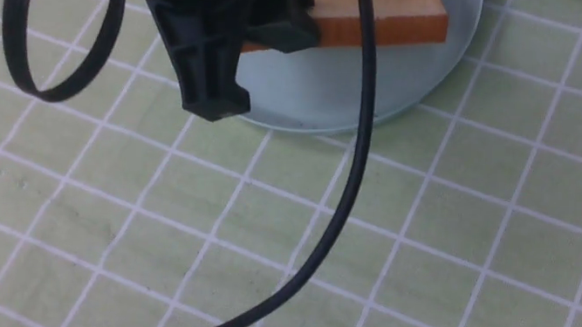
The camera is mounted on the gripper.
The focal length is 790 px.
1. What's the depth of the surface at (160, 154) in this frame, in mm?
491 mm.
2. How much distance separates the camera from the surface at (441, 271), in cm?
42.7 cm.
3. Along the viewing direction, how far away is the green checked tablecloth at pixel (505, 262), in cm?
42.3 cm.
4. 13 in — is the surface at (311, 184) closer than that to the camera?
No.
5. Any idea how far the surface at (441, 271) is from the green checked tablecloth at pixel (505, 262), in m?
0.036 m.
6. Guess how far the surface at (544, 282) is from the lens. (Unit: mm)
414 mm.
